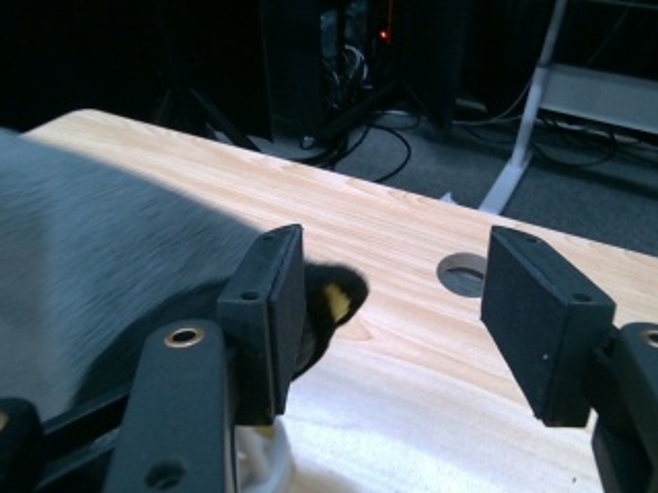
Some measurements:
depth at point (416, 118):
190.8 centimetres
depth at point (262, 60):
139.8 centimetres
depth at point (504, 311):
9.2 centimetres
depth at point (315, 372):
29.1 centimetres
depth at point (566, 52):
142.5 centimetres
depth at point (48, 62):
118.4 centimetres
